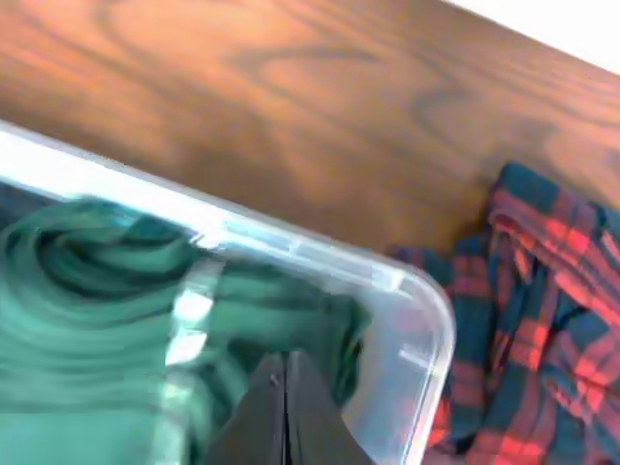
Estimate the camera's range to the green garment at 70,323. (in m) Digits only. 0.165
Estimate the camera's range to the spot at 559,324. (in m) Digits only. 0.280
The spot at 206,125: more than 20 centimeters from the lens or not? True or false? true
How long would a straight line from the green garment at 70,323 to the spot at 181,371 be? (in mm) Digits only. 50
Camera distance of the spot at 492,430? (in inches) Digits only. 10.8
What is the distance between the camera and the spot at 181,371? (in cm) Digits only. 17.7
